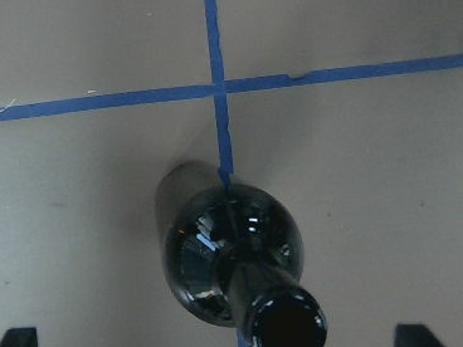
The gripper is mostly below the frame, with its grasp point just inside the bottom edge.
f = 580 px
- What's the approach-axis offset to the bottle @ (232,247) from the fingertips? Don't use digits.
- Four inches
- Left or right: where is the bottle @ (232,247) relative to the jaws?
- Right
